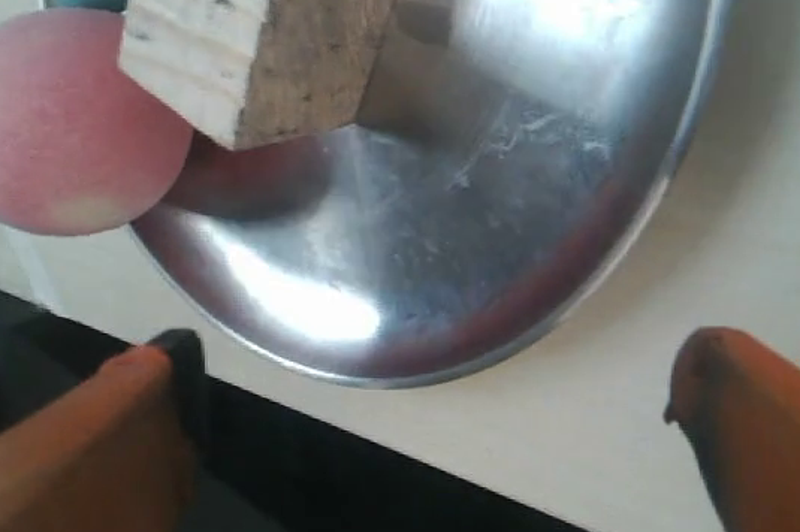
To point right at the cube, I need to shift 5.1 cm left and 4.5 cm up.
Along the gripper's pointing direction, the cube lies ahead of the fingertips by 8.9 cm.
